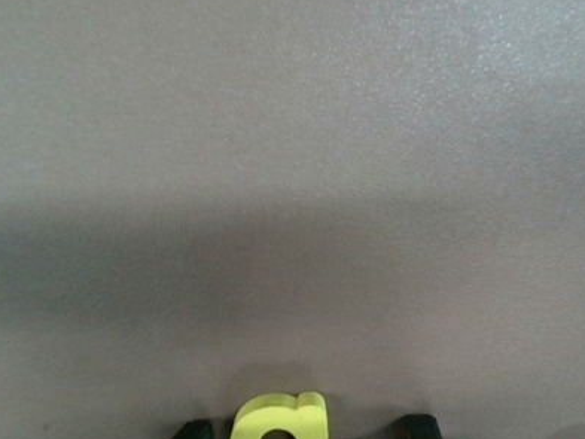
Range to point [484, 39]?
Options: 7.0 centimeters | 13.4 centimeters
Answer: 13.4 centimeters
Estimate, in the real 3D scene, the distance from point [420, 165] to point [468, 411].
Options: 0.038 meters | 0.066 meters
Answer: 0.066 meters
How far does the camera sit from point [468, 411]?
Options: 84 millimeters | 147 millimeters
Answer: 147 millimeters
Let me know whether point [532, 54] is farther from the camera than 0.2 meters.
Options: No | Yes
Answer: No
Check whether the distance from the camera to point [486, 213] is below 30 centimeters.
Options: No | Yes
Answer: Yes
